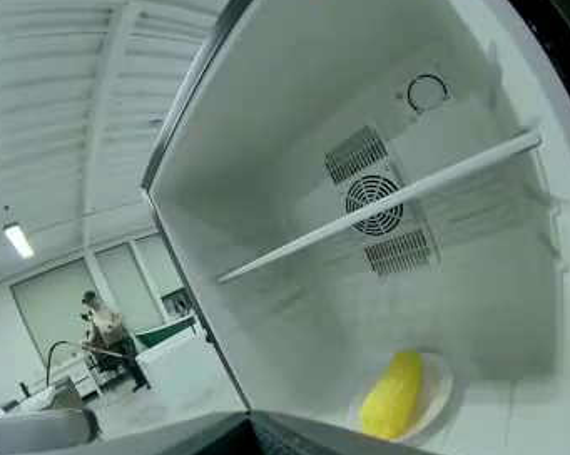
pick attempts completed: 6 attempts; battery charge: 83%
Prompt: What's the distance from my viewpoint to pixel column 106, row 360? A rough figure will do.
Response: About 114 inches

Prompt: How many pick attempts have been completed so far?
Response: So far, 6 pick attempts have been completed.

Prompt: From the camera, how far is the small plate at column 443, row 377? A rough figure will do.
Response: About 11 inches

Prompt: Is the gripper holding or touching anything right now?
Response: Nothing that can be seen

Prompt: How far does the camera sit from pixel column 412, row 77? A rough figure will do.
Response: About 11 inches

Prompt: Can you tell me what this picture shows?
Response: It shows a tilted view into an open white fridge or freezer with a yellow, squash-like item on a white plate, and a person in a cap standing in the large room beyond.

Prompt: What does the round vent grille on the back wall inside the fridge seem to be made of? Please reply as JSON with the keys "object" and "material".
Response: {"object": "round vent grille", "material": "plastic"}

